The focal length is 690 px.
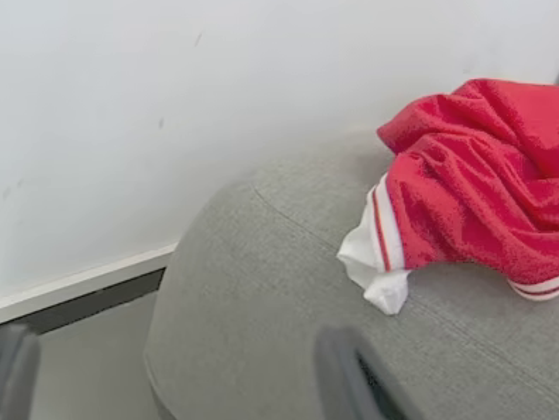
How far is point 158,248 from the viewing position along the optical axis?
0.893 m

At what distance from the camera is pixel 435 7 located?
43.93 inches

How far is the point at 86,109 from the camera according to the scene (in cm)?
68.2

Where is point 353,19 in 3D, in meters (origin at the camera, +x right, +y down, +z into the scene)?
(0.094, -0.248, 0.969)

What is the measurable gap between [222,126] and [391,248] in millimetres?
453

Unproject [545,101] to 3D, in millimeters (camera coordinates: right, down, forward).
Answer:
(190, -76, 545)

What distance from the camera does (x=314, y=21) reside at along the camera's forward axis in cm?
90.4

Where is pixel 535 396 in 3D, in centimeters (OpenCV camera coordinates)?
(15.3, 11.3, 43.1)

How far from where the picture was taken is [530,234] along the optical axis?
46.0cm

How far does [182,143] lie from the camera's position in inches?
32.50

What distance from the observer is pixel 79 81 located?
0.659 metres

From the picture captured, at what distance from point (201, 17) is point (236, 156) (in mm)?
221

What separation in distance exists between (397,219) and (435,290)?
5.8 cm

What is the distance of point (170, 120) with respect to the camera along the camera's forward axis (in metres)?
0.789

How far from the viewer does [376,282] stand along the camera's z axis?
0.468 metres
